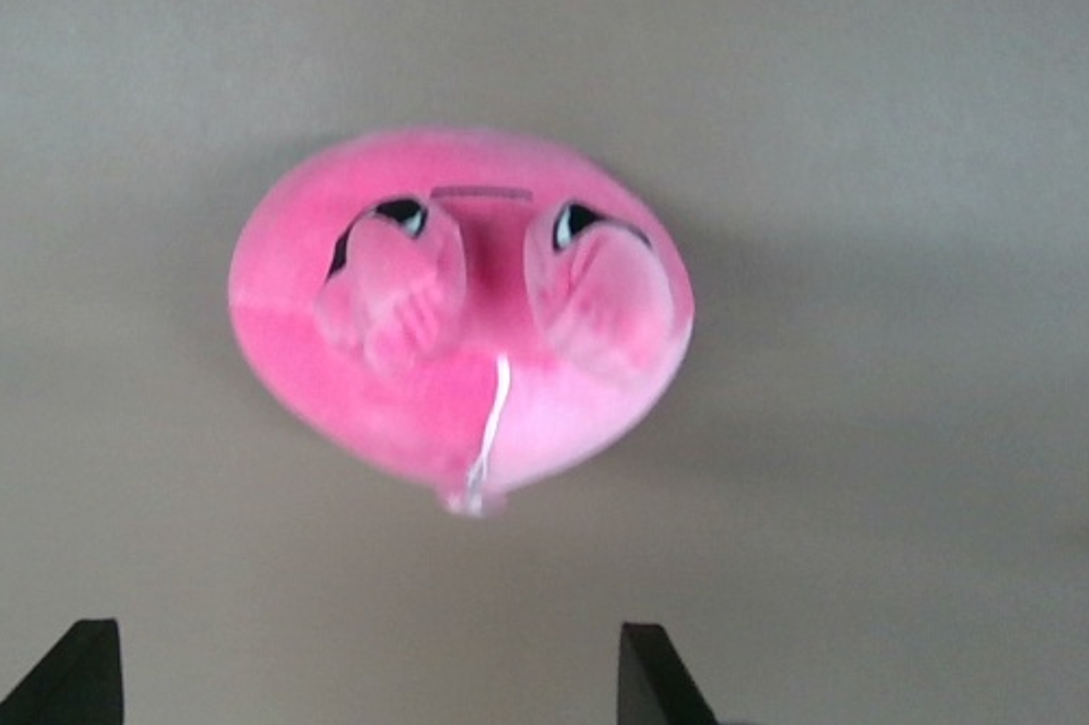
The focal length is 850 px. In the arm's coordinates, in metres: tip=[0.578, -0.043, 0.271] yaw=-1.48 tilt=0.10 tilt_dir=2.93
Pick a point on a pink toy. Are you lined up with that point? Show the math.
Pink toy: pixel (456, 299)
Where the gripper would land: (407, 445)
Offset right in the picture ≈ 0.018 m
Offset up in the picture ≈ 0.061 m
Picture right, in the arm's axes = (cos(yaw), sin(yaw)) = (cos(-1.48), sin(-1.48)) = (0.091, -0.996)
Picture up, in the arm's axes = (-sin(yaw), cos(yaw)) = (0.996, 0.091)
Move = offset right × picture right + offset up × picture up = 0.018 × (0.091, -0.996) + 0.061 × (0.996, 0.091) = (0.062, -0.012) m
Target = tip + move = (0.578, -0.043) + (0.062, -0.012) = (0.640, -0.055) m
Distance to move = √(0.062² + (-0.012)²) = 0.063 m
Lined up (within 0.02 m)? 0.063 ≥ 0.02, so no
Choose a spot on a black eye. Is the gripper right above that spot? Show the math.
Black eye: pixel (408, 214)
Where the gripper would land: (407, 445)
Offset right in the picture ≈ 0.004 m
Offset up in the picture ≈ 0.085 m
Picture right, in the arm's axes = (cos(yaw), sin(yaw)) = (cos(-1.48), sin(-1.48)) = (0.091, -0.996)
Picture up, in the arm's axes = (-sin(yaw), cos(yaw)) = (0.996, 0.091)
Move = offset right × picture right + offset up × picture up = 0.004 × (0.091, -0.996) + 0.085 × (0.996, 0.091) = (0.085, 0.004) m
Target = tip + move = (0.578, -0.043) + (0.085, 0.004) = (0.663, -0.039) m
Distance to move = √(0.085² + 0.004²) = 0.085 m
Lined up (within 0.02 m)? 0.085 ≥ 0.02, so no
